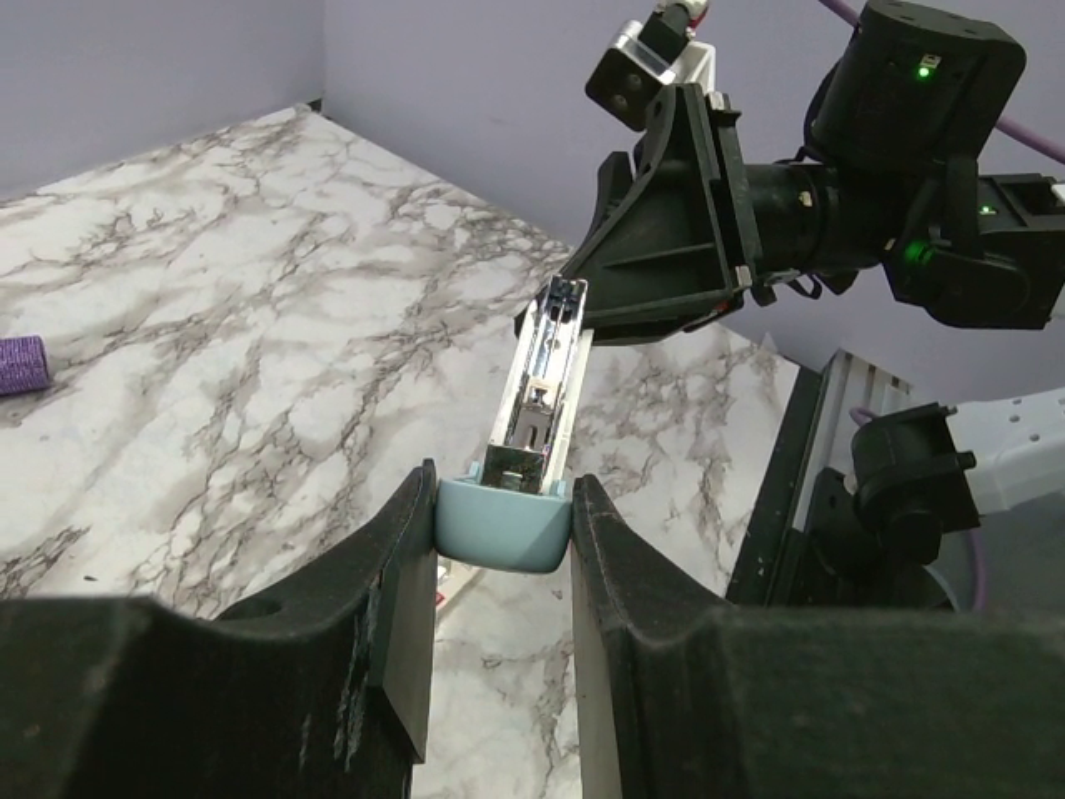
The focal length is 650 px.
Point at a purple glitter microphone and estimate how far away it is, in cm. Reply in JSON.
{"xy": [24, 362], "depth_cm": 43.1}
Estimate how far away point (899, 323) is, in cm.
71.1
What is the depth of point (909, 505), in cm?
43.5
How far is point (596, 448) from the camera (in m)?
0.558
